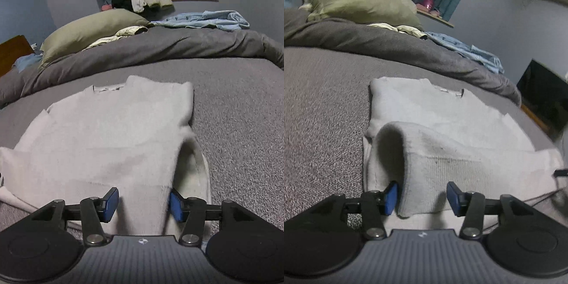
From the lens, the black TV at <550, 102> is about 141.5 cm away.
The distance between the camera and pixel <553, 212> comes out to 27.3 cm.
Depth-wise, of pixel <310, 199> and the light grey knit sweater at <440, 113>, the nearer is pixel <310, 199>.
With pixel <322, 55> set to zero depth, pixel <346, 50> sits at 8.9 cm.
Measured from the camera, pixel <430, 210> is 16.2 cm away.
From the lens, pixel <358, 97> is about 31.7 cm away.
